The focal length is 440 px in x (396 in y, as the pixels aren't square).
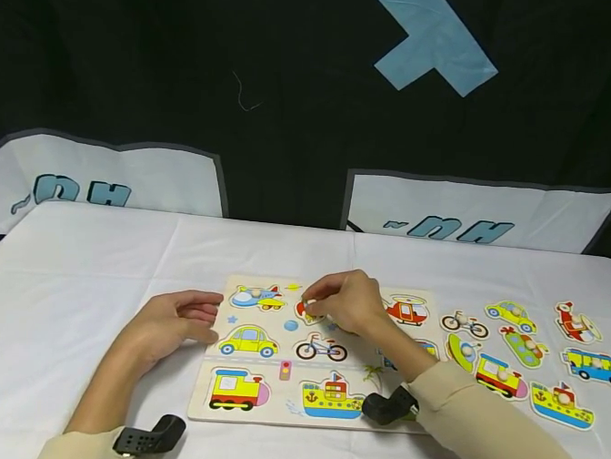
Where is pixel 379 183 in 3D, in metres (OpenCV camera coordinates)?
(0.111, -0.077, 0.656)

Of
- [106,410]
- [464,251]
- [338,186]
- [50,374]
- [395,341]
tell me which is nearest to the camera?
[106,410]

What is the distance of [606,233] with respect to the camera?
0.694 meters

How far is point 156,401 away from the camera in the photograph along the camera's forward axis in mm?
493

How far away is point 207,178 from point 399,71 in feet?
1.093

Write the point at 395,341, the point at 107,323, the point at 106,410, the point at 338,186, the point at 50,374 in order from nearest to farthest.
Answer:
the point at 106,410 < the point at 395,341 < the point at 50,374 < the point at 107,323 < the point at 338,186

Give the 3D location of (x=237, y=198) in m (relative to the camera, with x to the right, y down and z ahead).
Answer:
(-0.107, -0.056, 0.708)

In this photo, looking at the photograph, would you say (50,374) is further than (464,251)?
No

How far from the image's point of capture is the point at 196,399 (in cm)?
49.4

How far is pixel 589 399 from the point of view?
51.9 centimetres

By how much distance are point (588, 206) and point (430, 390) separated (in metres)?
0.456

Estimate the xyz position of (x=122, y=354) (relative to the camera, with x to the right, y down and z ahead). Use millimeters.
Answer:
(-176, 134, 447)

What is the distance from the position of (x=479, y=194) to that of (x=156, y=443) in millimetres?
543

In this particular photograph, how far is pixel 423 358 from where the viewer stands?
44.6 cm

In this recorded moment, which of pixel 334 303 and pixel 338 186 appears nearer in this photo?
pixel 334 303

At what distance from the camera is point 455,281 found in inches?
26.24

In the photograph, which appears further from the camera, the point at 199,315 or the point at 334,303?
the point at 199,315

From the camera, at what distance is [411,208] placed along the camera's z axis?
696 mm

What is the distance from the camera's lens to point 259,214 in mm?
732

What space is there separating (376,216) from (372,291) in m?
0.215

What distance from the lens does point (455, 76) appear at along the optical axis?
20.25 inches

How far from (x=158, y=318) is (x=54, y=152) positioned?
37.4cm

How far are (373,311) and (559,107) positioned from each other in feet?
1.217
